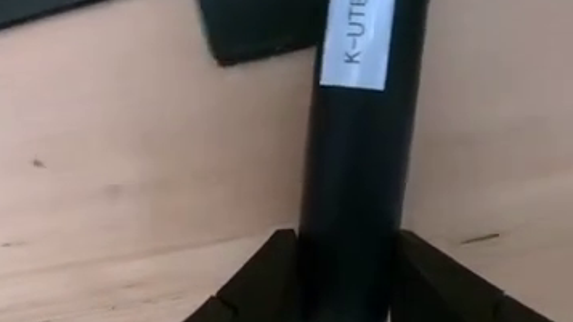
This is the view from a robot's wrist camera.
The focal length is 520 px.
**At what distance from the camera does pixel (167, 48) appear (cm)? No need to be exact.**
12

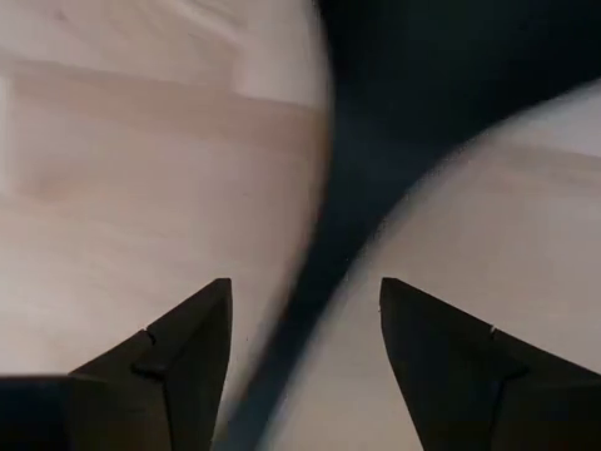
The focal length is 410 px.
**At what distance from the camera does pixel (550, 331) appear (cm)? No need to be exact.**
13

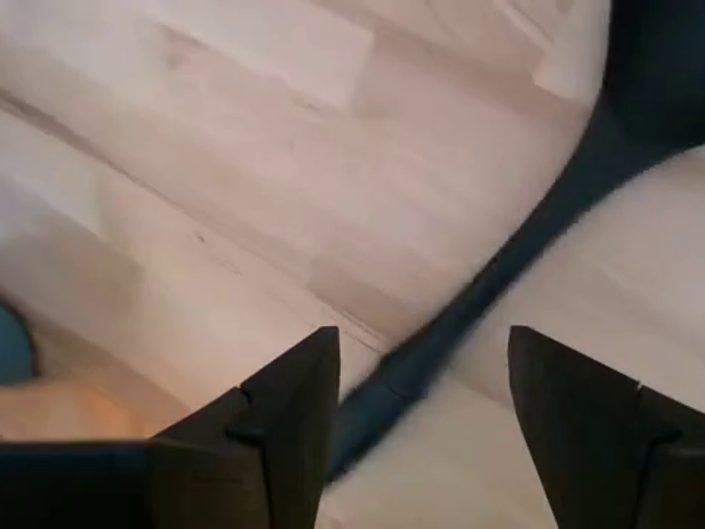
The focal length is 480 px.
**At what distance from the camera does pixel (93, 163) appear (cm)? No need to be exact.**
31

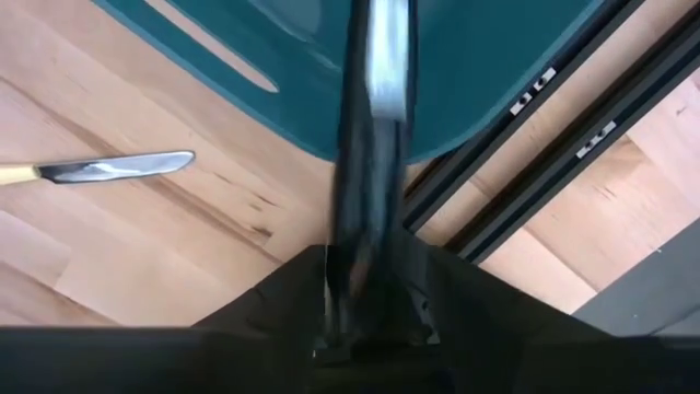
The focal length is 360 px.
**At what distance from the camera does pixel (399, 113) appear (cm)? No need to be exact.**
10

